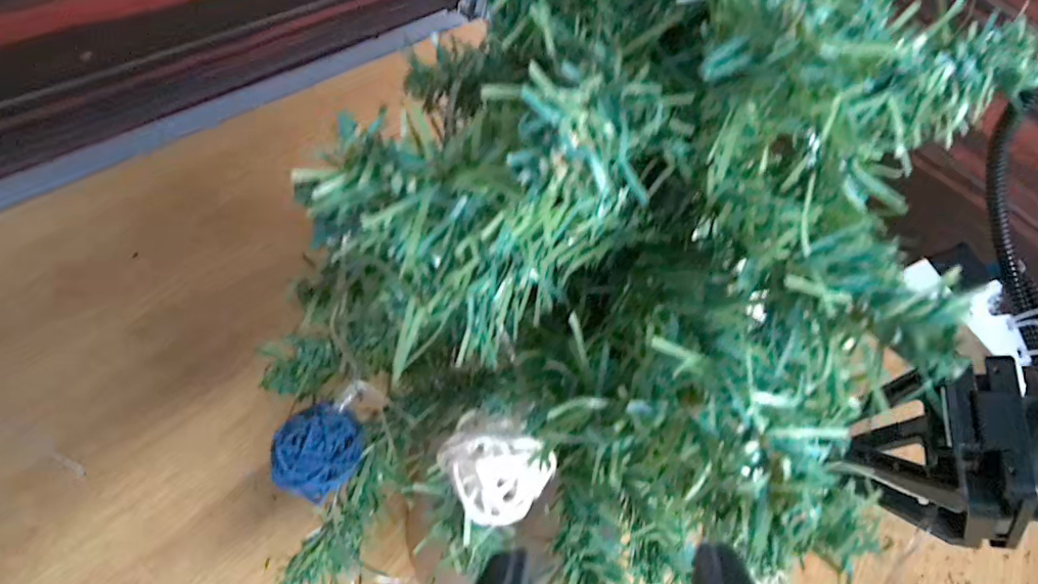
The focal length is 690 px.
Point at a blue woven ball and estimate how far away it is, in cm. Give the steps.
Position in the image: (321, 439)
Endpoints: (276, 432), (356, 469)
Span in the image = √((356 - 276)² + (469 - 432)²) = 88 px
Actual span ≈ 3.0 cm
Depth = focal length × actual span / span in the image = 690 × 3.0 / 88 = 23.5 cm
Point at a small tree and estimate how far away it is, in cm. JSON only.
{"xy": [614, 260], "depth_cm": 18.3}
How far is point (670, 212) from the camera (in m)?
0.18
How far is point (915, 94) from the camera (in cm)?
18.5
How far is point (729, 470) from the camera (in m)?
0.16
